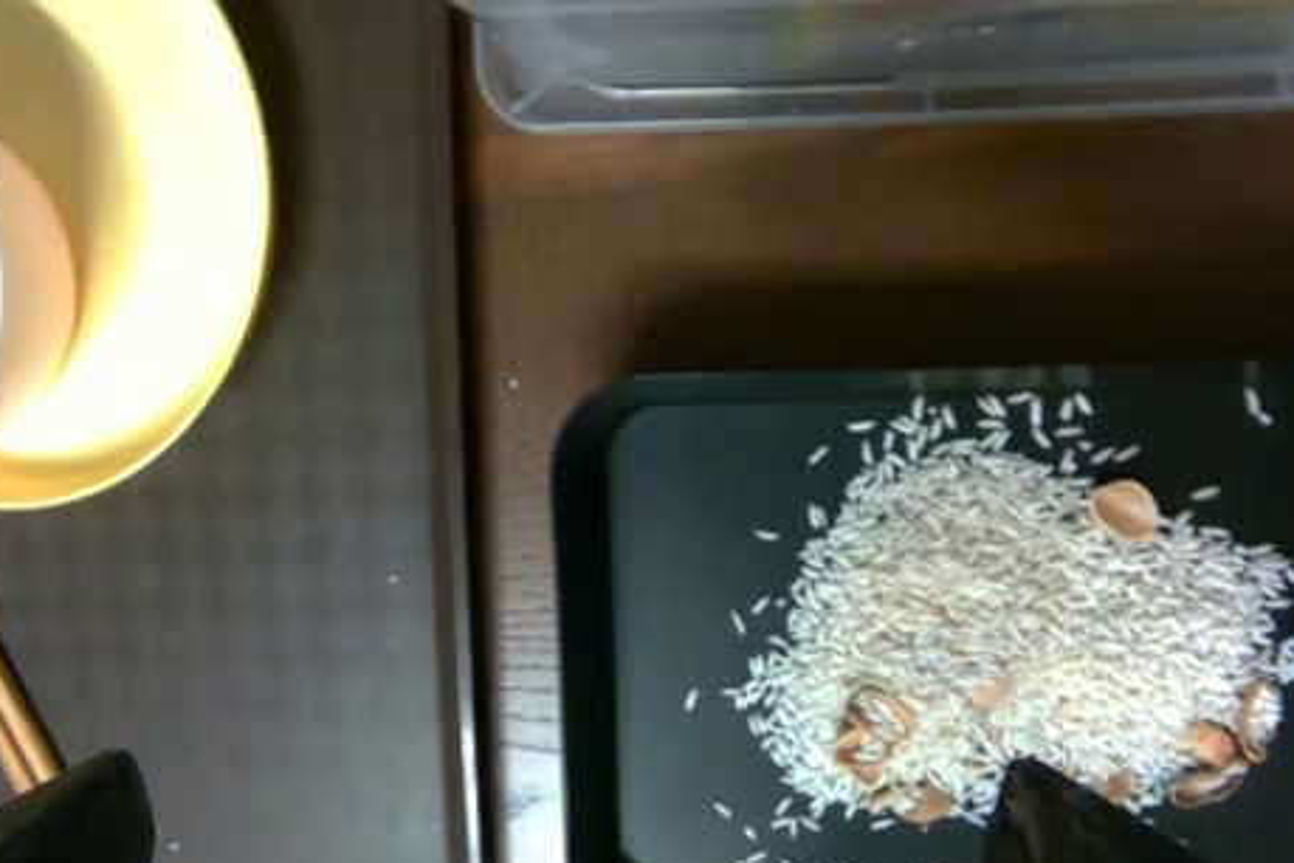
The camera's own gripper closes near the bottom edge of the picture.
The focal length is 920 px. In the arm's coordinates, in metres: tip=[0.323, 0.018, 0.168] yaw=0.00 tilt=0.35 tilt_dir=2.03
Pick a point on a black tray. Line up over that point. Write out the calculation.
Black tray: pixel (683, 475)
Going straight down, the gripper lands at: (659, 556)
Offset right in the picture ≈ 0.007 m
Offset up in the picture ≈ 0.024 m
Picture right, in the arm's axes = (cos(yaw), sin(yaw)) = (cos(0.00), sin(0.00)) = (1.000, 0.000)
Picture up, in the arm's axes = (-sin(yaw), cos(yaw)) = (0.000, 1.000)
Move = offset right · picture right + offset up · picture up = 0.007 · (1.000, 0.000) + 0.024 · (0.000, 1.000) = (0.007, 0.024) m
New position = tip + move = (0.323, 0.018) + (0.007, 0.024) = (0.330, 0.042) m
Length of the move = √(0.007² + 0.024²) = 0.025 m
Lined up before the move (within 0.02 m)? 0.025 ≥ 0.02, so no
